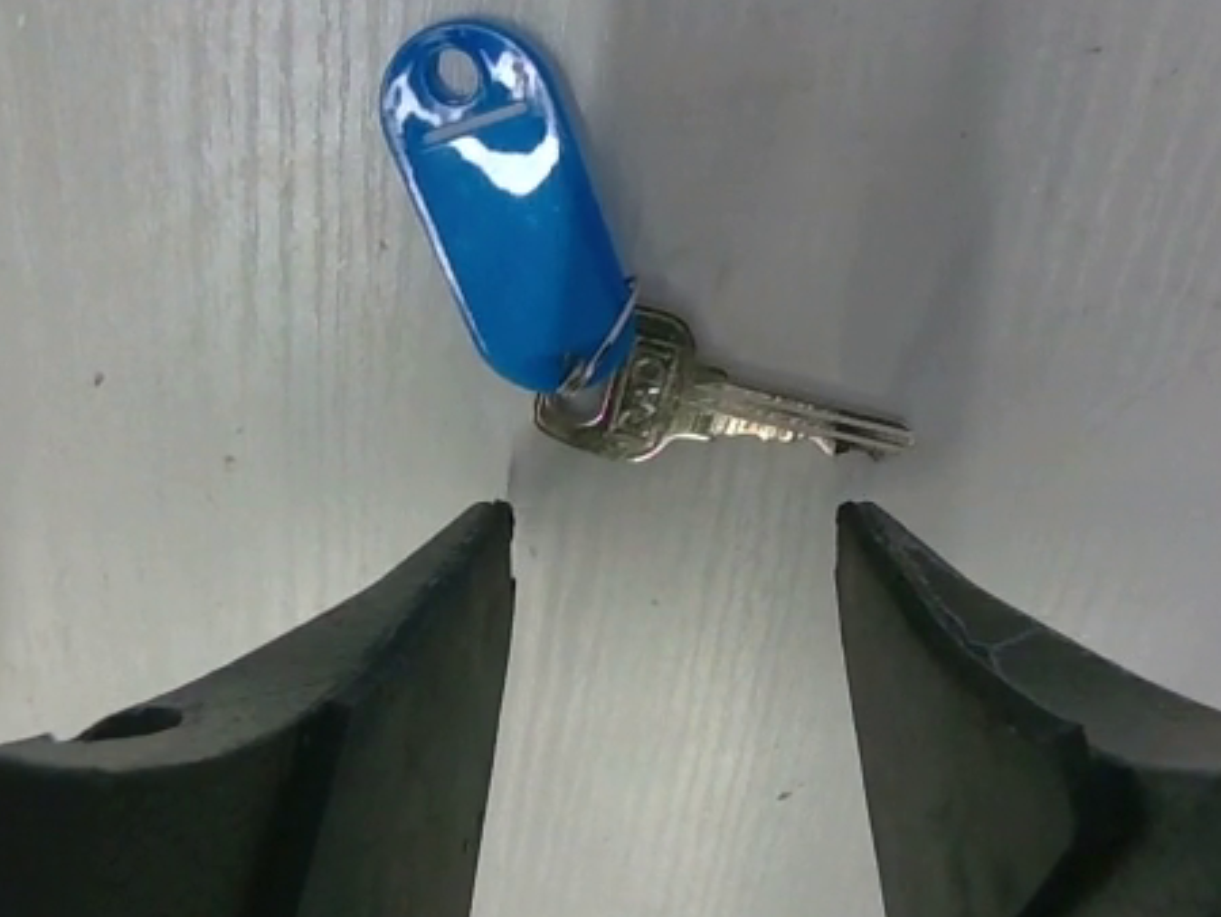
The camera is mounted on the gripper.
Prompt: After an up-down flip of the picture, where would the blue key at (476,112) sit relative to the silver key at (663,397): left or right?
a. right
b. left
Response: b

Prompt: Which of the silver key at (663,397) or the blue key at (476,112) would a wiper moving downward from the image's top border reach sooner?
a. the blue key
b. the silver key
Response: a

